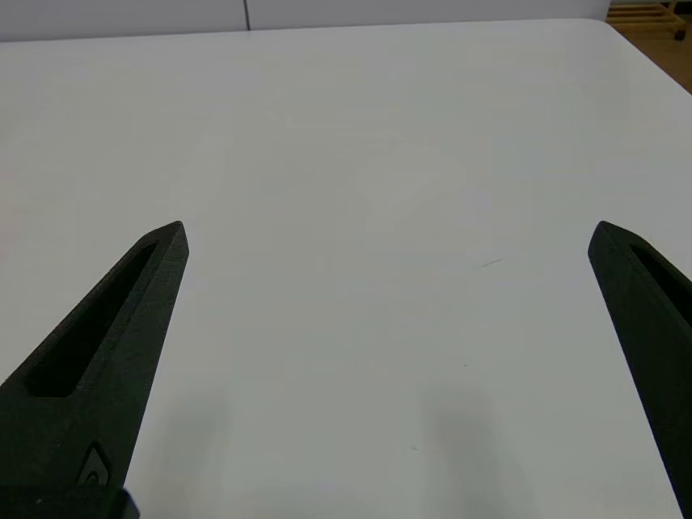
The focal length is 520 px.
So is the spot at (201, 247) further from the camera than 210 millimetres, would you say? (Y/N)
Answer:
Y.
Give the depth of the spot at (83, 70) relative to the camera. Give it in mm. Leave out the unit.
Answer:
511
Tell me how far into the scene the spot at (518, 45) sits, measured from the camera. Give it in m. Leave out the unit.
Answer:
0.532
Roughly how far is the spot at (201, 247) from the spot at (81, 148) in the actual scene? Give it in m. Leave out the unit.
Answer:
0.168
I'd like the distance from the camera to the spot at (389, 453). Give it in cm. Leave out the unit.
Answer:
21.1
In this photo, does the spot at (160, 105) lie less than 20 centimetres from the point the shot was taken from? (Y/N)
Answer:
N.
